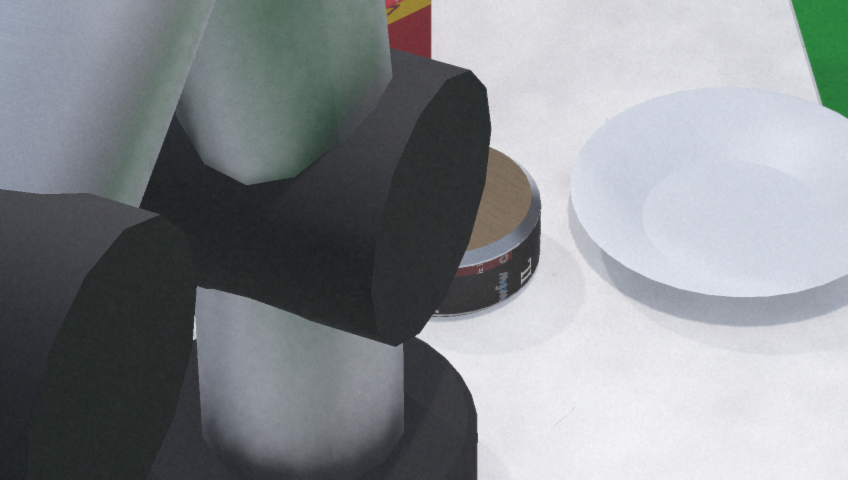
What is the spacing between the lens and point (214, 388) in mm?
1398

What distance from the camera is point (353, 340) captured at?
1369mm

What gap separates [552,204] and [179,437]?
0.241m

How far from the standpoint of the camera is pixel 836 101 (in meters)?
2.922

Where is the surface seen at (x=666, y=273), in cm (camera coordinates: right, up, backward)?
(10.2, -1.4, -153.6)

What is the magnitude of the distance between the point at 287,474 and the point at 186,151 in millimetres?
154

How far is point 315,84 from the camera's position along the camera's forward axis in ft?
4.180

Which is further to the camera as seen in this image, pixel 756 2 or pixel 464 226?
pixel 756 2

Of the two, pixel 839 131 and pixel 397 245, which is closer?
pixel 397 245

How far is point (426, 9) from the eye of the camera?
5.222 ft

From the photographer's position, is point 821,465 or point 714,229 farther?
point 714,229

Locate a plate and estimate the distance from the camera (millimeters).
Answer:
(720,191), 1594 millimeters

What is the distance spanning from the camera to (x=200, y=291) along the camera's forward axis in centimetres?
137.6

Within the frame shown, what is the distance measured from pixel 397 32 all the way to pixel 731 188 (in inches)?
6.32

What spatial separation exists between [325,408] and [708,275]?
0.233 metres

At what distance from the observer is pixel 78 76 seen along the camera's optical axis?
1.085 m

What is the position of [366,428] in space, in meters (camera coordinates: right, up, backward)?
(-0.022, -0.072, -1.403)

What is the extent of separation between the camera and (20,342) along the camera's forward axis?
103.5cm
